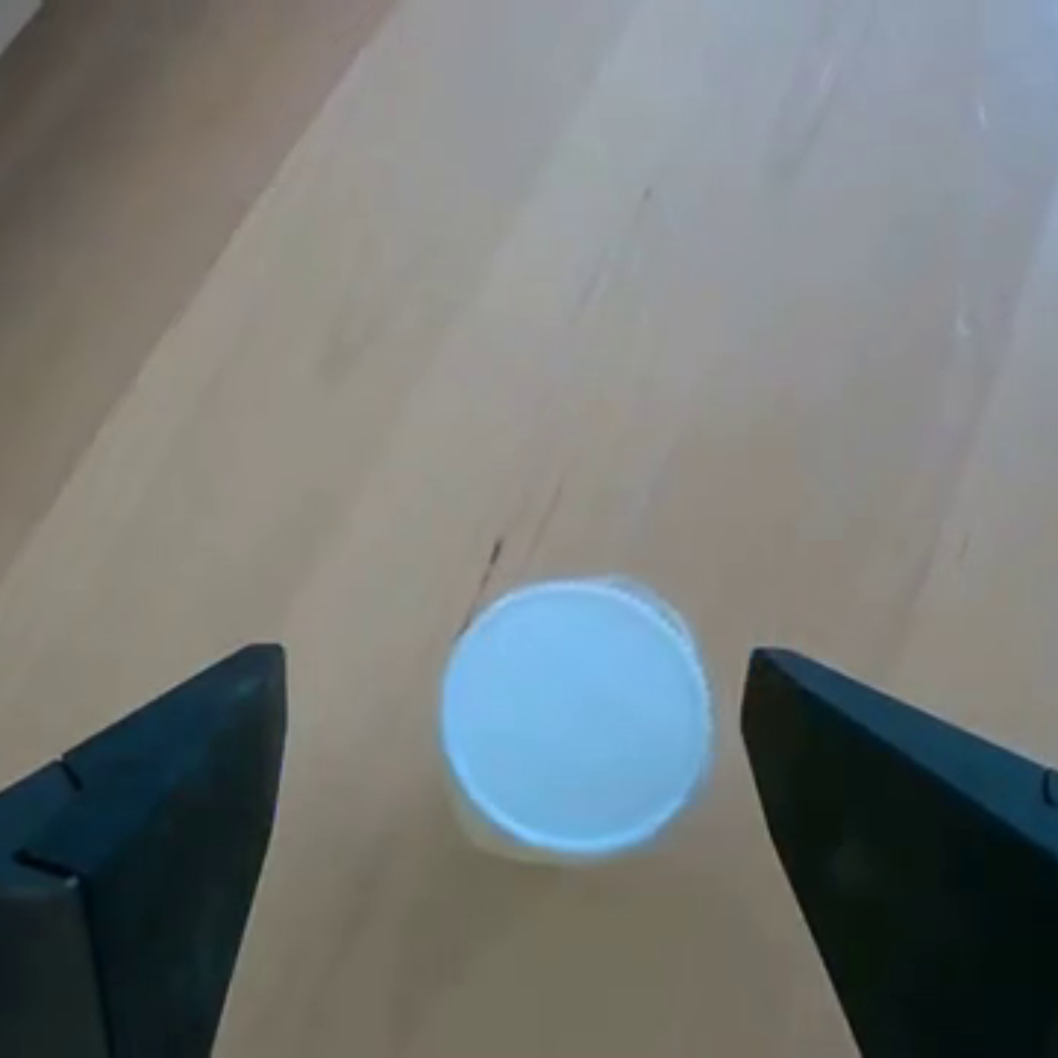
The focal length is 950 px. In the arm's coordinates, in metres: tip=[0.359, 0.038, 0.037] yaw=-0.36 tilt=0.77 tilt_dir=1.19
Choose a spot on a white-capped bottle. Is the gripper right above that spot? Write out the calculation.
White-capped bottle: pixel (574, 721)
Where the gripper would land: (517, 703)
Offset right in the picture ≈ 0.004 m
Offset up in the picture ≈ -0.006 m
Picture right, in the arm's axes = (cos(yaw), sin(yaw)) = (cos(-0.36), sin(-0.36)) = (0.936, -0.352)
Picture up, in the arm's axes = (-sin(yaw), cos(yaw)) = (0.352, 0.936)
Move = offset right × picture right + offset up × picture up = 0.004 × (0.936, -0.352) + (-0.006) × (0.352, 0.936) = (0.002, -0.007) m
Target = tip + move = (0.359, 0.038) + (0.002, -0.007) = (0.361, 0.031) m
Length of the move = √(0.002² + (-0.007)²) = 0.007 m
Lined up (within 0.02 m)? 0.007 < 0.02, so yes
